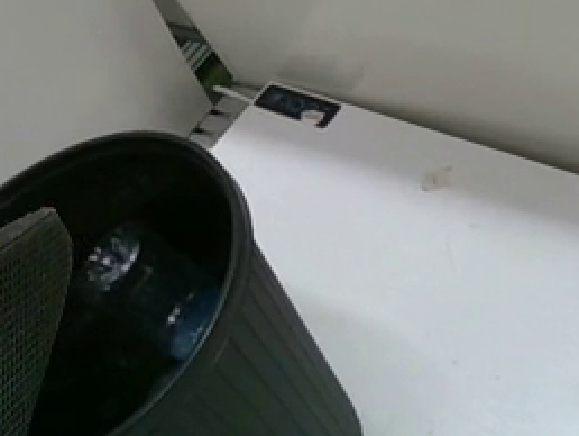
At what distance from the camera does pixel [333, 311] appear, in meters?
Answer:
0.778 meters.
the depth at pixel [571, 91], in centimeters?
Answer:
67.9 centimeters.
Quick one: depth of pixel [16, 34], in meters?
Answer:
0.862 meters.
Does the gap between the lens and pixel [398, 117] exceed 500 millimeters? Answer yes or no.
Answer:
Yes.
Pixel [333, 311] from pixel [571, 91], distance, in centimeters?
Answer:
27.7 centimeters.
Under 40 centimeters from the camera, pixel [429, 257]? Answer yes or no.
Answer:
No.
